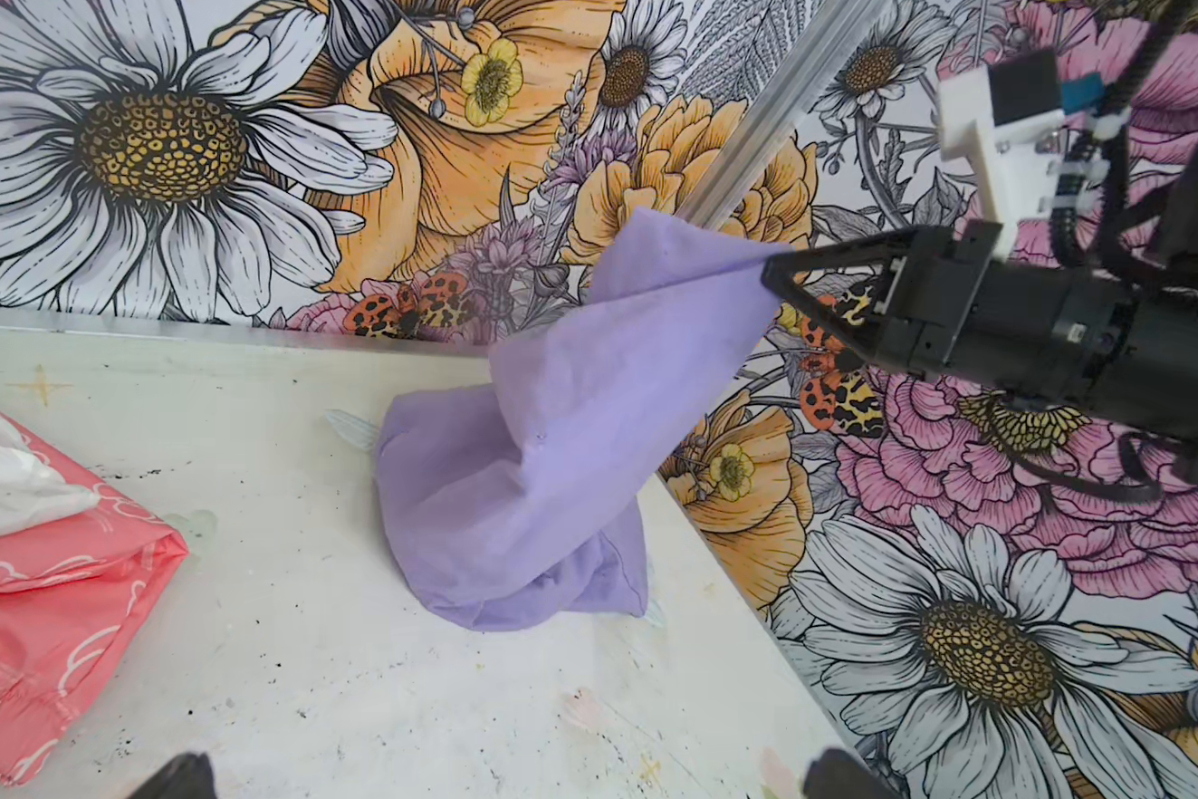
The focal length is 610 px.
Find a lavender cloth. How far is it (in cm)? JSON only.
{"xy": [513, 468], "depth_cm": 38.6}
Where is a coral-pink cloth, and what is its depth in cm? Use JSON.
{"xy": [1, 623], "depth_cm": 27.4}
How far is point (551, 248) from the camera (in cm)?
69.5
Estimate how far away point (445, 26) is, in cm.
45.9
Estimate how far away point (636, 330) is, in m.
0.360
